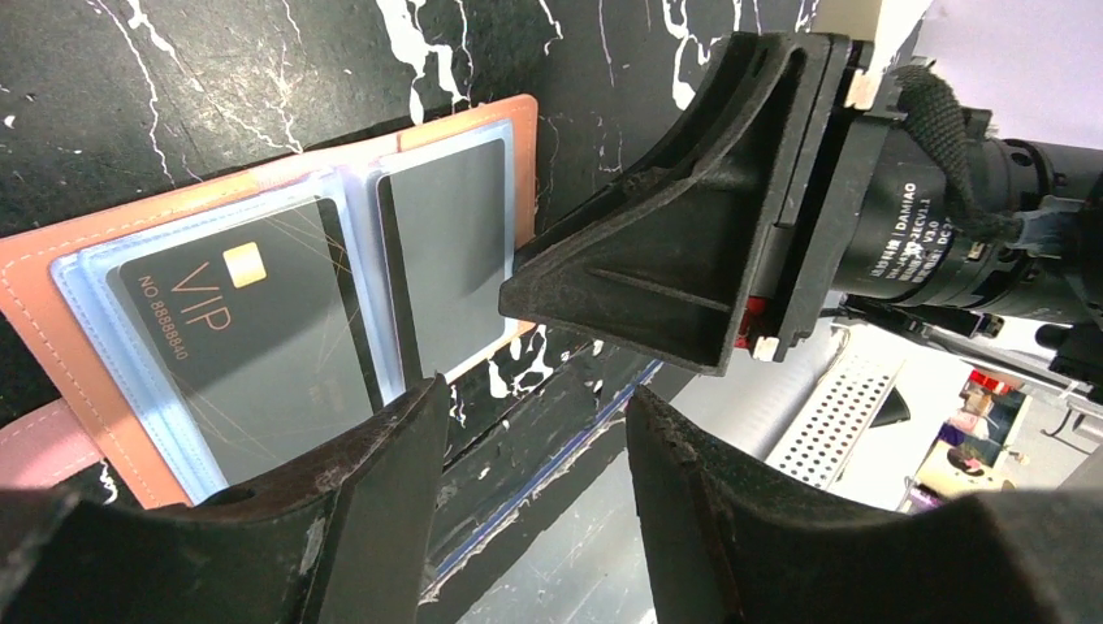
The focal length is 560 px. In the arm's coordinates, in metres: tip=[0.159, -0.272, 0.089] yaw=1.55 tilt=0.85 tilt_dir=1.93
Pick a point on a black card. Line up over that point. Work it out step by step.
Black card: pixel (242, 298)
Going straight down, the gripper lands at: (394, 296)
Error right in the picture ≈ -0.043 m
Error up in the picture ≈ 0.018 m
Picture right, in the arm's axes = (cos(yaw), sin(yaw)) = (cos(1.55), sin(1.55)) = (0.021, 1.000)
Picture up, in the arm's axes = (-sin(yaw), cos(yaw)) = (-1.000, 0.021)
Move = error right * picture right + error up * picture up = -0.043 * (0.021, 1.000) + 0.018 * (-1.000, 0.021) = (-0.019, -0.043) m
Goal = tip + move = (0.159, -0.272) + (-0.019, -0.043) = (0.140, -0.315) m
Distance to move = sqrt((-0.019)^2 + (-0.043)^2) = 0.047 m
Lined up to begin with (within 0.02 m)? 0.047 >= 0.02, so no
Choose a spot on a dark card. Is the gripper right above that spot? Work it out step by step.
Dark card: pixel (442, 198)
Going straight down, the gripper lands at: (394, 296)
Error right in the picture ≈ 0.023 m
Error up in the picture ≈ 0.028 m
Picture right, in the arm's axes = (cos(yaw), sin(yaw)) = (cos(1.55), sin(1.55)) = (0.021, 1.000)
Picture up, in the arm's axes = (-sin(yaw), cos(yaw)) = (-1.000, 0.021)
Move = error right * picture right + error up * picture up = 0.023 * (0.021, 1.000) + 0.028 * (-1.000, 0.021) = (-0.028, 0.024) m
Goal = tip + move = (0.159, -0.272) + (-0.028, 0.024) = (0.131, -0.248) m
Distance to move = sqrt((-0.028)^2 + 0.024^2) = 0.037 m
Lined up (within 0.02 m)? 0.037 >= 0.02, so no
